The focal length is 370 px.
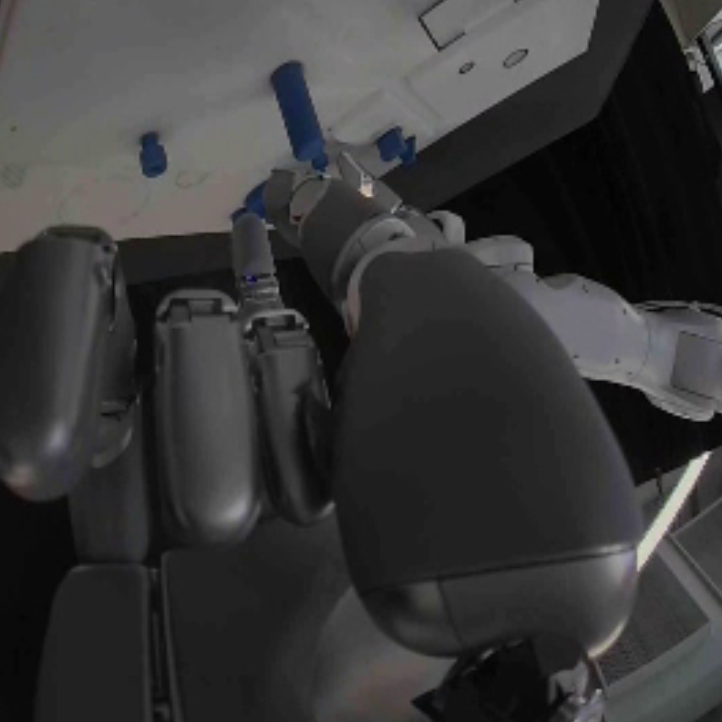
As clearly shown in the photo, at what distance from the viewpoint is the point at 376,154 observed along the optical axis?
324 mm

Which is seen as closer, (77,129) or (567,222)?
(77,129)

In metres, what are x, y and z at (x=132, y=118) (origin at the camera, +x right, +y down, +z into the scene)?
(-0.102, -0.083, 0.128)

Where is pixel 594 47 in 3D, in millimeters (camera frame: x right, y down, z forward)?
(251, -251, 281)

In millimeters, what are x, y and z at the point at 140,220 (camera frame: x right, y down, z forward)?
(-169, -82, 242)

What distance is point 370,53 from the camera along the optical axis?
0.596 ft

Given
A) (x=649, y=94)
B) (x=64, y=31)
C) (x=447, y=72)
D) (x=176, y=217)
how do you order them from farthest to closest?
(x=649, y=94) > (x=176, y=217) > (x=447, y=72) > (x=64, y=31)

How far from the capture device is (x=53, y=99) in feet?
0.303

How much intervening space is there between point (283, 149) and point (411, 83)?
0.100 metres

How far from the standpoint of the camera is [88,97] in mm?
102

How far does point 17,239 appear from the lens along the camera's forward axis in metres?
0.169

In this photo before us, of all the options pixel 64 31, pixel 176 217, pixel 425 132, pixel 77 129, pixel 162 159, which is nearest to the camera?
pixel 64 31

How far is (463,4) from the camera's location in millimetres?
141

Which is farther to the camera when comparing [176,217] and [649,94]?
[649,94]

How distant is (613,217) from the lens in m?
1.232

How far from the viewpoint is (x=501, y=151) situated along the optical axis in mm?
536

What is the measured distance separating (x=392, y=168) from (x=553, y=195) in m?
1.188

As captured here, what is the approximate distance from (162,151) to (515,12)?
0.735ft

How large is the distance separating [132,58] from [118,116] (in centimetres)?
3.0

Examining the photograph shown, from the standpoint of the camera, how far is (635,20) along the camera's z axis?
246mm

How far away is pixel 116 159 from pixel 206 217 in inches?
6.04

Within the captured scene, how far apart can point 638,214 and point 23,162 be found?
66.83 inches

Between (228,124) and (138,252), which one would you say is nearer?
(228,124)
